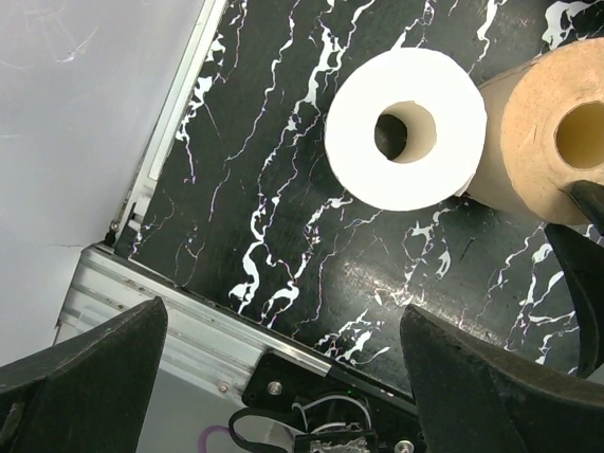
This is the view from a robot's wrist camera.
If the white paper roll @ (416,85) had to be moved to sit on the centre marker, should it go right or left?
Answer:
left
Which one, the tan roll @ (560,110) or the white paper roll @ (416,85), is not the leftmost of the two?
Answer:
the tan roll
